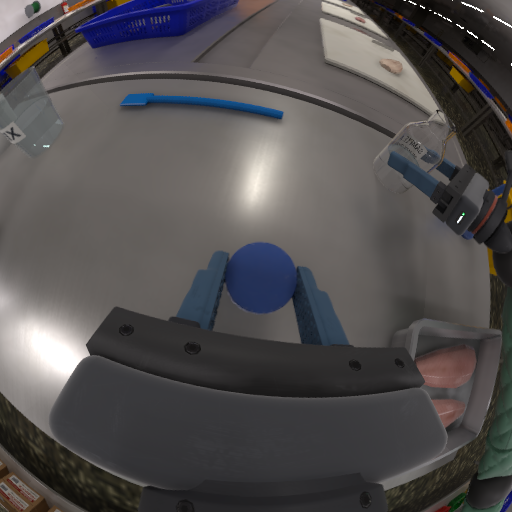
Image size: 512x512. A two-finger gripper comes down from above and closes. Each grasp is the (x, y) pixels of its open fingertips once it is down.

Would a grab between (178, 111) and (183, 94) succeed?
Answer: Yes

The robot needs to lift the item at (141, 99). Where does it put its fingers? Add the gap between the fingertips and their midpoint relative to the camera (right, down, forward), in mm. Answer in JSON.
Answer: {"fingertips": [[190, 114], [200, 93]], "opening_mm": 58, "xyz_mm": [-91, -232, 267]}

